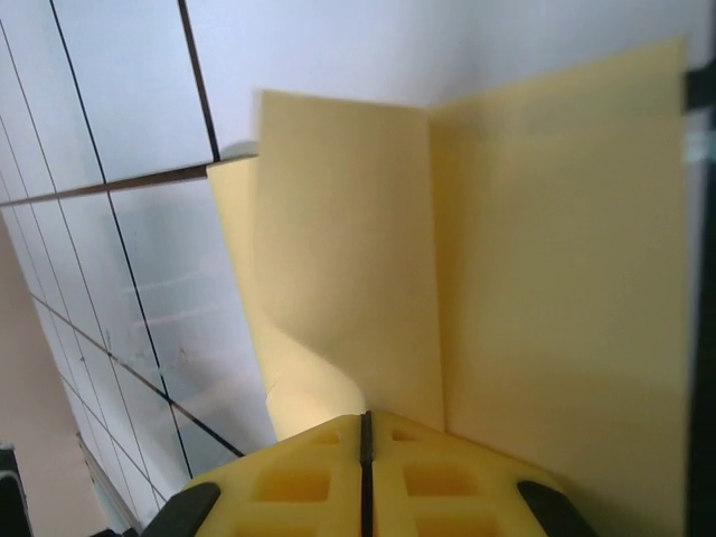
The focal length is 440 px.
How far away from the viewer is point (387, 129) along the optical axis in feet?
0.204

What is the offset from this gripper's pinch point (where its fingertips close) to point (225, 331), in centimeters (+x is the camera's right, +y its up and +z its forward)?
(-4.3, 1.6, 4.4)

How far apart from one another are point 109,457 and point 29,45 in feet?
1.222

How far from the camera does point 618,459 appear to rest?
5.8 centimetres

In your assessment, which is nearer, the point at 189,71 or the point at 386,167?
the point at 386,167

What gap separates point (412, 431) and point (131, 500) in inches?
16.75

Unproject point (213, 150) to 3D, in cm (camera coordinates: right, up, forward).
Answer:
(-3.6, 3.1, 11.0)

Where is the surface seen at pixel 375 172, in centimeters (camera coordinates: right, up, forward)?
(0.3, 1.5, 6.5)

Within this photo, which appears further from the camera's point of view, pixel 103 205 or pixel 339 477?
pixel 103 205

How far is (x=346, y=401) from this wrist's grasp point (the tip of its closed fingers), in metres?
0.009

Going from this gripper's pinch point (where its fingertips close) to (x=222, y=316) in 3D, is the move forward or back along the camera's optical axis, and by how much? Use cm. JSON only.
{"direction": "forward", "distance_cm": 4.3}

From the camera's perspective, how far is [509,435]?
0.069 m

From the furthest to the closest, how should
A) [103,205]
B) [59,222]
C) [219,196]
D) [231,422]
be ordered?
[59,222] > [103,205] > [231,422] > [219,196]

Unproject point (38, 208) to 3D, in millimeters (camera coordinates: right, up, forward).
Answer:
(-225, 46, 309)

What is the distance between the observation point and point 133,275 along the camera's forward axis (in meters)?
0.190

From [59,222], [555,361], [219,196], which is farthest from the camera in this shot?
[59,222]

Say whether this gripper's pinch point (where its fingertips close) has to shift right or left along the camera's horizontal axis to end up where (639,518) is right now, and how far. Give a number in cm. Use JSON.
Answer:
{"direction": "right", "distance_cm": 3.5}

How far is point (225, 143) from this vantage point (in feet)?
0.345

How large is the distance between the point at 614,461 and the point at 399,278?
0.039 meters

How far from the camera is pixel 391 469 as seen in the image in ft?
0.218

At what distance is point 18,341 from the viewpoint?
0.520m

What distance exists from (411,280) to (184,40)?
0.083 m

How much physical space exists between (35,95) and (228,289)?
0.187 meters

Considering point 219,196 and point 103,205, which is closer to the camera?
point 219,196

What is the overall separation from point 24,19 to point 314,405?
21.9cm

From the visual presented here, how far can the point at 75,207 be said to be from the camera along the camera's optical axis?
231mm

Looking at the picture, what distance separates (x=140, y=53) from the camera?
0.123m
